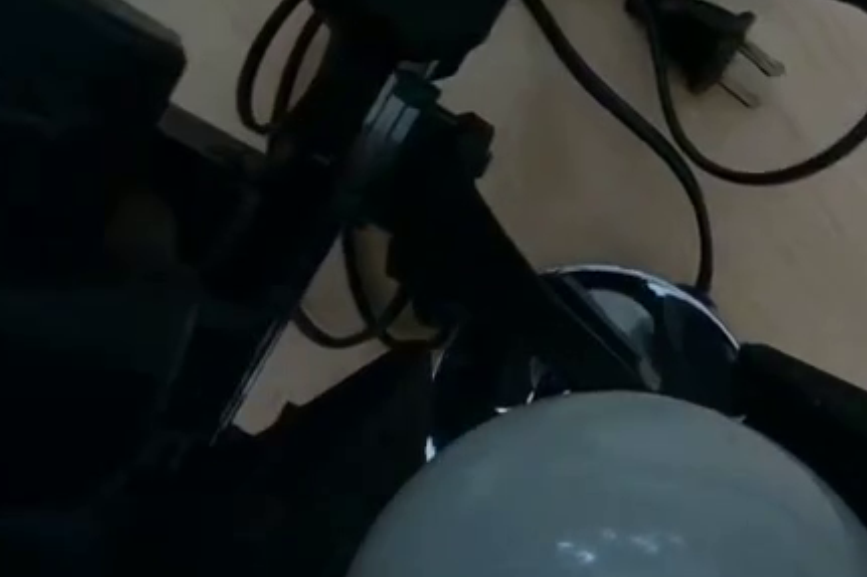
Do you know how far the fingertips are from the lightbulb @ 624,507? roughly 5 centimetres
